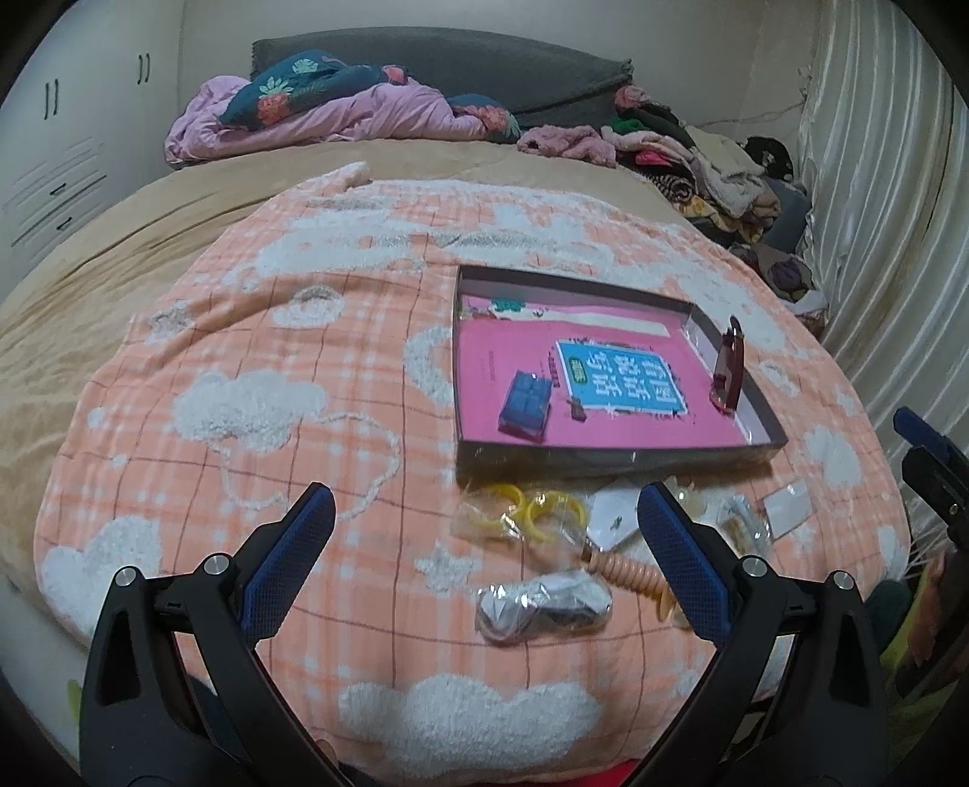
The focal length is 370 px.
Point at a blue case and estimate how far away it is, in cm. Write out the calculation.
Position in the image: (524, 403)
Edges: (505, 400), (548, 411)
Apparent size = sqrt((548 - 505)**2 + (411 - 400)**2) = 44 px
Physical size ~ 3.2 cm
Depth = focal length * physical size / apparent size = 370 * 3.2 / 44 = 26.9 cm
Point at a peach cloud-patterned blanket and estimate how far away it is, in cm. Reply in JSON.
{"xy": [255, 339], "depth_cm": 30.4}
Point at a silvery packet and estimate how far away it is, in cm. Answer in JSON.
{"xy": [542, 606], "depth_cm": 17.4}
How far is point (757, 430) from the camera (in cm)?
29.9
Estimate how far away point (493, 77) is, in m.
1.473
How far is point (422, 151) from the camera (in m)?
1.030
